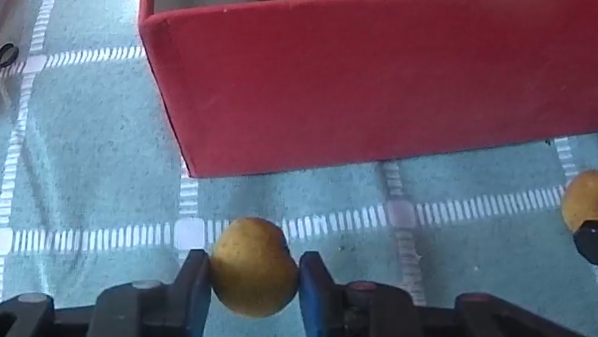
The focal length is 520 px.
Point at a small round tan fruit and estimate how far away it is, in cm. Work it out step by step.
Position in the image: (252, 264)
Edge pixels: (232, 222), (270, 314)
Size in pixels = sqrt((270 - 232)^2 + (314 - 222)^2) = 100 px
Real size ≈ 2.9 cm
Depth = focal length * real size / size in pixels = 520 * 2.9 / 100 = 15.1 cm
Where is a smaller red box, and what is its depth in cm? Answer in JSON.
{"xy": [352, 74], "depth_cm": 17.3}
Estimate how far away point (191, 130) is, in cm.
19.5
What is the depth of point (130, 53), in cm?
26.8
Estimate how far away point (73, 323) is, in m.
0.094
